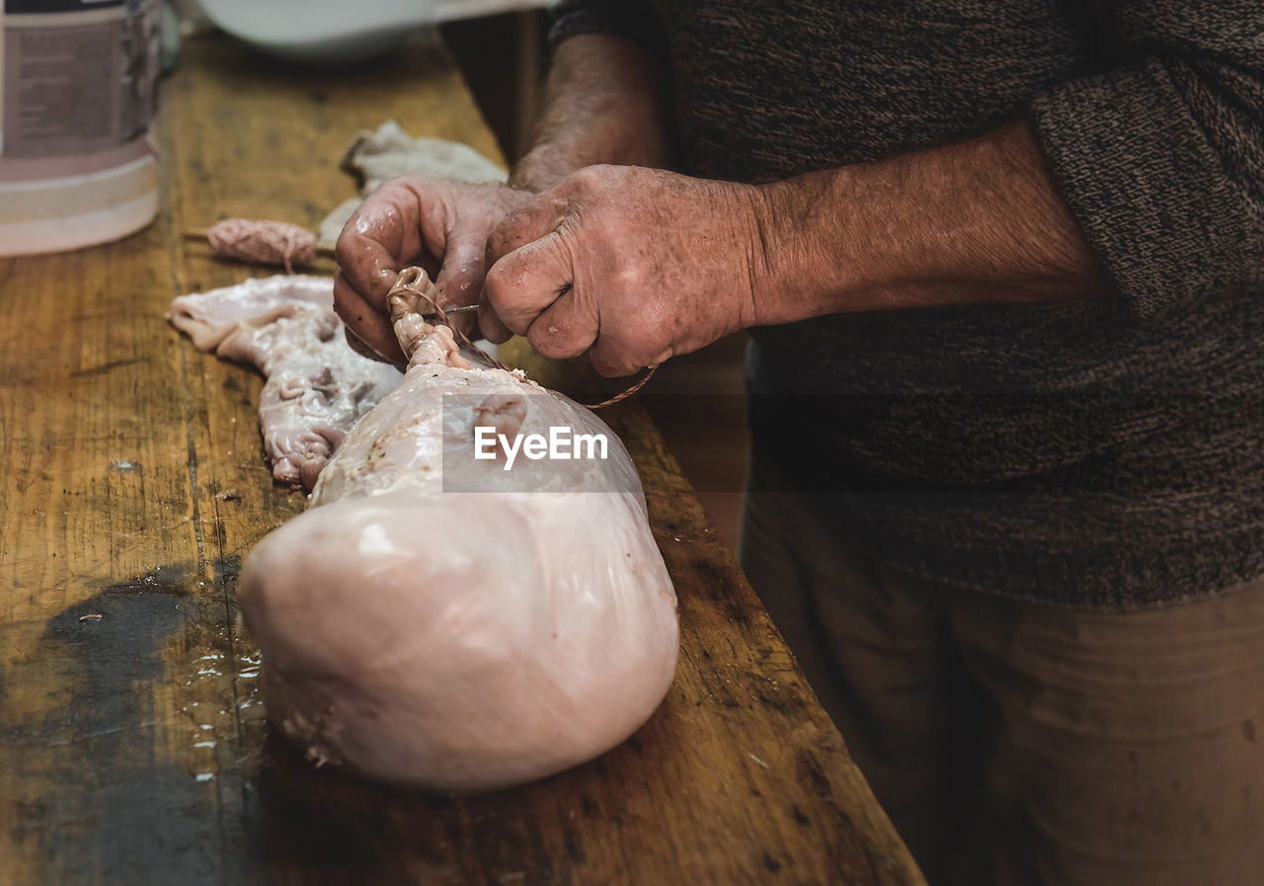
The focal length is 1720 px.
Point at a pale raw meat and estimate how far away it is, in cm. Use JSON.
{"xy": [461, 593], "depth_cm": 68.7}
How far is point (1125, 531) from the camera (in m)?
0.857
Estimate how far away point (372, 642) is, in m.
0.684
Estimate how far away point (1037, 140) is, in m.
0.761
